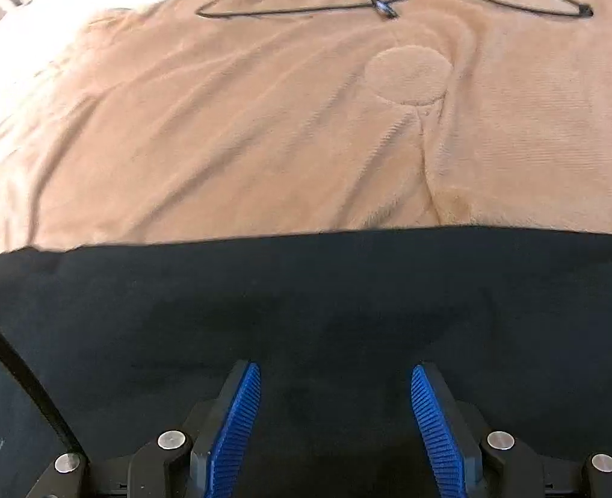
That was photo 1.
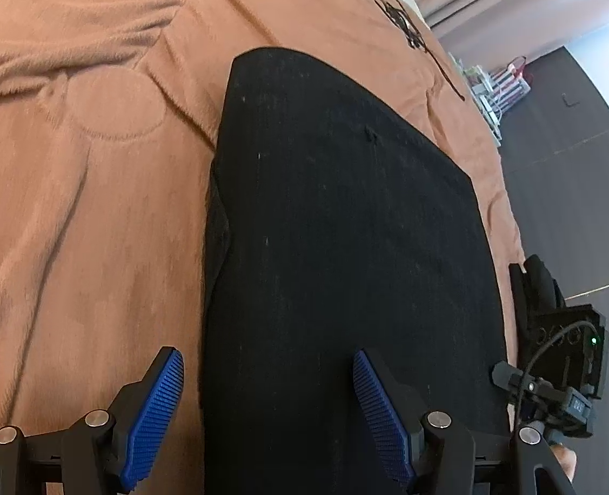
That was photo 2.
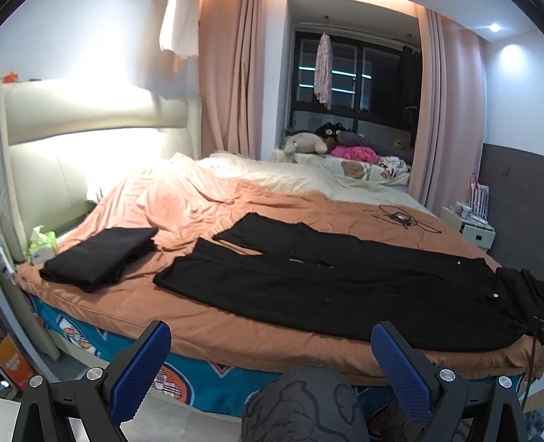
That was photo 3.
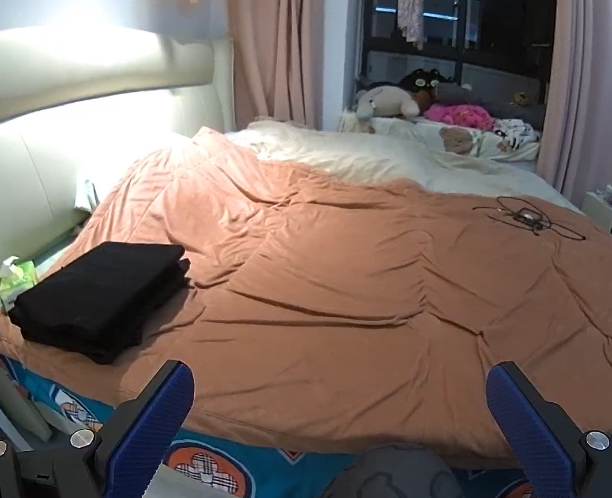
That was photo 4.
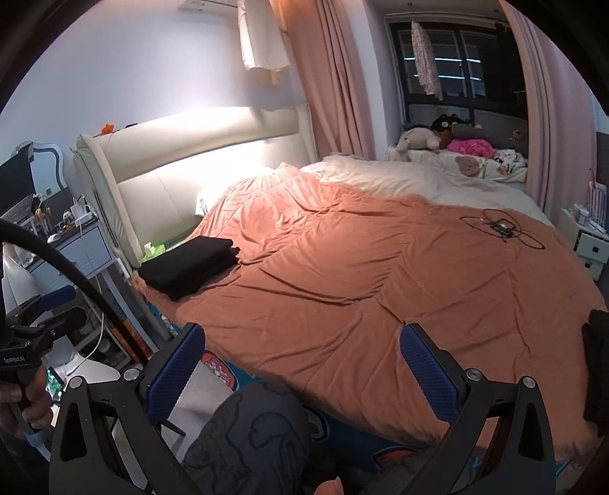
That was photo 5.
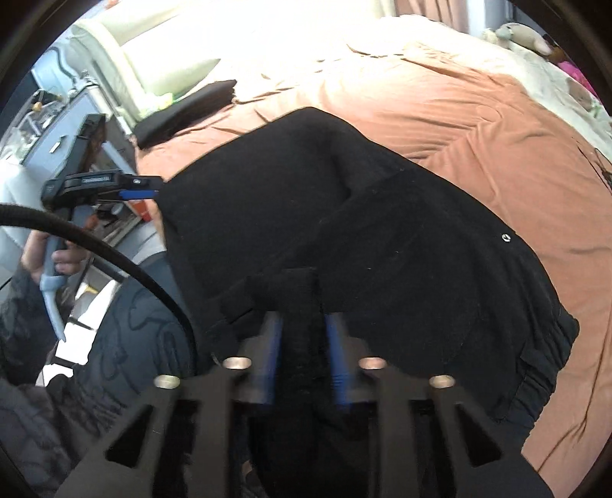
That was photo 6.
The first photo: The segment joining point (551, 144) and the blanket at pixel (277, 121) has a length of 16.7 cm.
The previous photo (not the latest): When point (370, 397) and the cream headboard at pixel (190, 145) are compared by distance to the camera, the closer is point (370, 397).
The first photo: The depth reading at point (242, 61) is 26.8 cm.
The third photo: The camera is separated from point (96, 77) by 63.3 cm.
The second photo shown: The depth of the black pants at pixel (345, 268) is 13.1 cm.
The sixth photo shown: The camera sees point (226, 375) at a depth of 6.7 cm.
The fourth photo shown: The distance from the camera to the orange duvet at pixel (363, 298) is 62.2 cm.
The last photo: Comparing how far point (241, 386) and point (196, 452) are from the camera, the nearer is point (196, 452).
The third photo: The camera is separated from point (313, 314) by 39.1 cm.
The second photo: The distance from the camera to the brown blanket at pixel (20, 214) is 8.4 cm.
